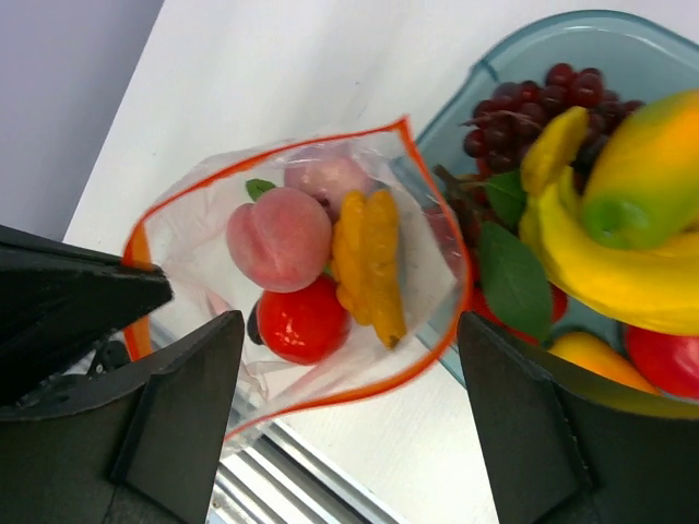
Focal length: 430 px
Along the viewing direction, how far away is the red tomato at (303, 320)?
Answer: 32.8 cm or so.
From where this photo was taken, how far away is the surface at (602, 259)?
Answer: Roughly 25.3 cm.
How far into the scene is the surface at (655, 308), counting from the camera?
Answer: Somewhere near 22.9 cm.
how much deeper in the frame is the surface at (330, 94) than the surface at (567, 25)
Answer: The surface at (330, 94) is 15.5 cm farther back.
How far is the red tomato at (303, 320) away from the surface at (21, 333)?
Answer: My estimate is 19.9 cm.
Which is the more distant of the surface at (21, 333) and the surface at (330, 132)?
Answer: I'd go with the surface at (330, 132).
